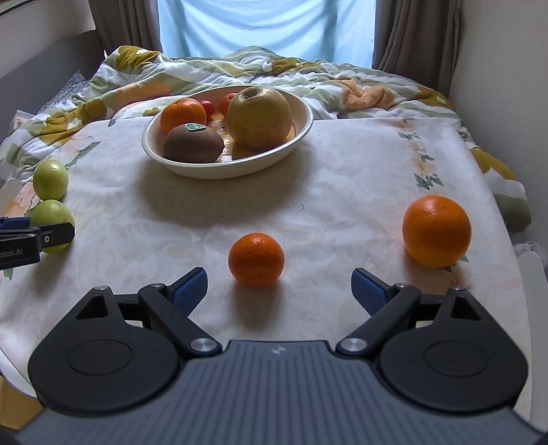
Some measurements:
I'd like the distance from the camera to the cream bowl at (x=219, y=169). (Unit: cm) 21 cm
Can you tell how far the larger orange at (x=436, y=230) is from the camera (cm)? 15 cm
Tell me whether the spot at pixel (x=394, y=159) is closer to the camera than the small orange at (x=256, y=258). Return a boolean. False
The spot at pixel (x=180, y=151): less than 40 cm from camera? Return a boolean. True
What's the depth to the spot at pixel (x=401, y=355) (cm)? 5 cm
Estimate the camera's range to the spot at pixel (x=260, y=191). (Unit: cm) 23 cm
